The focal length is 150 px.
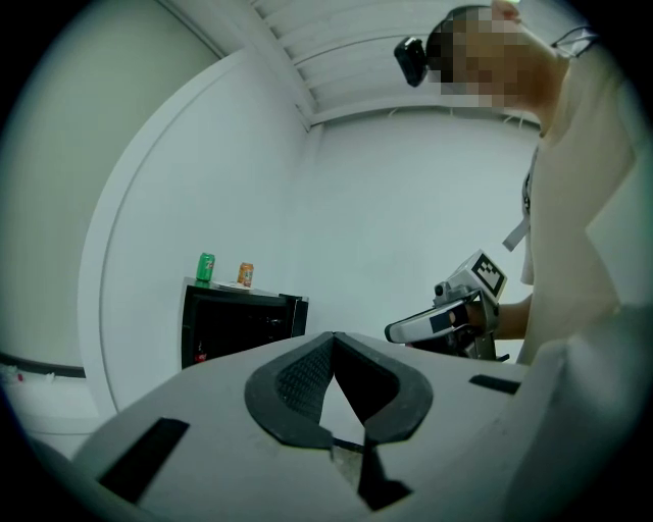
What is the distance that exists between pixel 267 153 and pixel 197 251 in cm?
82.7

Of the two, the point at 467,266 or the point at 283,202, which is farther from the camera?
the point at 283,202

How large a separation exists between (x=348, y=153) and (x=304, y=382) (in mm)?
1461

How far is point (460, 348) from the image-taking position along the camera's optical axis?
0.539ft

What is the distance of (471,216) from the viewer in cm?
73.5

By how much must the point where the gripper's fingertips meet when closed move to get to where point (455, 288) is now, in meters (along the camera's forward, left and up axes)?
(0.079, -0.177, 0.012)

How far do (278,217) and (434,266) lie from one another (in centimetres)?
107.6

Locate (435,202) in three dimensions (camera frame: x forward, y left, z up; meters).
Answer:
(0.835, -0.664, 0.366)

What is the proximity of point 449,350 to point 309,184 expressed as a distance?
1.301m

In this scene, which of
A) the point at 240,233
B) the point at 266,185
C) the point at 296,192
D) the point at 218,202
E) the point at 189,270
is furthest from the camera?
the point at 296,192

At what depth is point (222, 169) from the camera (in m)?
0.670

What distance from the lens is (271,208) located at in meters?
1.032

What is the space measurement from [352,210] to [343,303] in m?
0.603

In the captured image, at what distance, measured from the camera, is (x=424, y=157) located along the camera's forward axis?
0.924 m

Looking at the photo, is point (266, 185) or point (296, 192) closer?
point (266, 185)

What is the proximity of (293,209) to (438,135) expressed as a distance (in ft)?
4.564

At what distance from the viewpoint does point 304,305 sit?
560mm

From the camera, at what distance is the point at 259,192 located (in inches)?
36.23

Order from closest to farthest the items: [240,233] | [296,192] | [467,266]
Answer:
[467,266], [240,233], [296,192]

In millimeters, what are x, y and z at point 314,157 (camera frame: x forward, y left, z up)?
(1241, 140, 928)

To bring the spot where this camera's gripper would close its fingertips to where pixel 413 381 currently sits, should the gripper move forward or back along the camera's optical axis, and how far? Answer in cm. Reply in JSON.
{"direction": "back", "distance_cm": 6.4}

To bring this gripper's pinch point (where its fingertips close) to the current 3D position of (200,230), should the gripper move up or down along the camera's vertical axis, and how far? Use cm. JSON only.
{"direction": "up", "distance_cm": 19.3}

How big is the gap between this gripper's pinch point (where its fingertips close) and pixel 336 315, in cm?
81.1

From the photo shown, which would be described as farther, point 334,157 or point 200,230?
point 334,157

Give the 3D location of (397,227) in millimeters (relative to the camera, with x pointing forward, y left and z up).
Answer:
(878, -405, 194)

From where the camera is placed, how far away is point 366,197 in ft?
3.256

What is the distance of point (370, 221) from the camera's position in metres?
0.941
